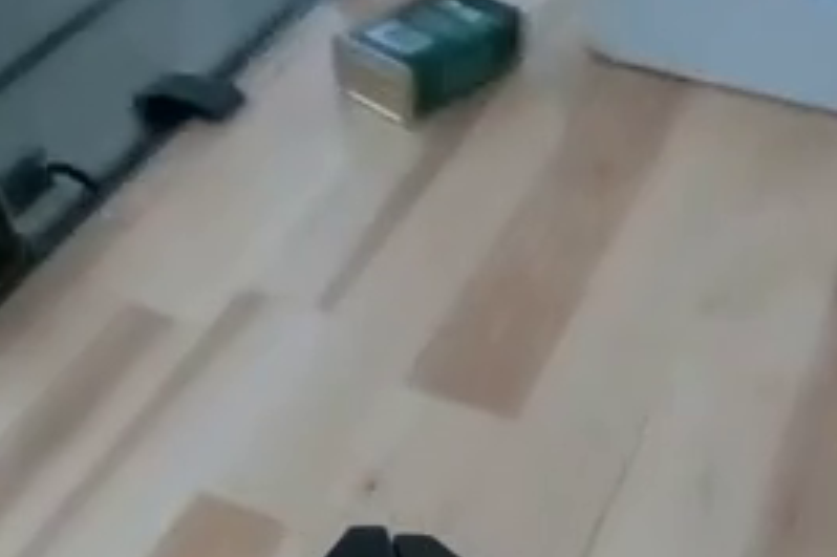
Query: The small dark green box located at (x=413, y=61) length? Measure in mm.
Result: 94 millimeters
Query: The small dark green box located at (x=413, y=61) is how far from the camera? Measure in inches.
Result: 19.4 inches
